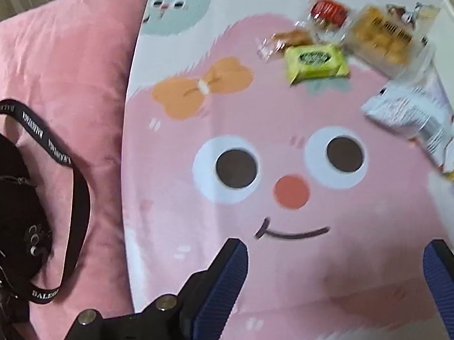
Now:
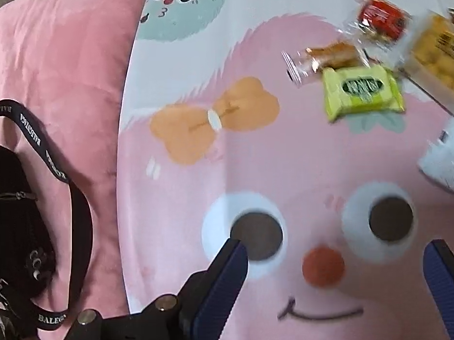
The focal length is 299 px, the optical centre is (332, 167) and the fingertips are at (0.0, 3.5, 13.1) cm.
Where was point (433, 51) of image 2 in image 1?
[369, 31]
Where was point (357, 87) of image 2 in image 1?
[310, 58]
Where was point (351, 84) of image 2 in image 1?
[305, 56]
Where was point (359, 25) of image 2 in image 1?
[312, 17]
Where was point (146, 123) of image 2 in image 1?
[149, 91]
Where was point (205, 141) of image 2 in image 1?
[195, 102]
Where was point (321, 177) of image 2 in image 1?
[286, 124]
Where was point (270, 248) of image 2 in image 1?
[248, 177]
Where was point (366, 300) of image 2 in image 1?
[331, 220]
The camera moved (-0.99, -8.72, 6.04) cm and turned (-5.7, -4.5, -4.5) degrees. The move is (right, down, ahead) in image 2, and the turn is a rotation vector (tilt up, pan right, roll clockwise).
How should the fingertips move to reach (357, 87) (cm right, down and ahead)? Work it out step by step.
In image 1: (310, 58)
Lens distortion: too large to triangulate
Estimated depth: about 25.0 cm
Right of the camera: about 2.2 cm
Down from the camera: about -6.9 cm
Offset = (right, down, depth) - fingertips = (2.2, -6.9, 25.0) - (0.0, 3.5, 13.1) = (2.2, -10.4, 11.9) cm
Would the fingertips close on that exact spot? no
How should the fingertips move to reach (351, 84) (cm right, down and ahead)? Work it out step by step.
In image 1: (305, 56)
Lens distortion: too large to triangulate
Estimated depth: about 24.8 cm
Right of the camera: about 1.6 cm
Down from the camera: about -7.1 cm
Offset = (right, down, depth) - fingertips = (1.6, -7.1, 24.8) - (0.0, 3.5, 13.1) = (1.6, -10.6, 11.7) cm
Would the fingertips close on that exact spot? no
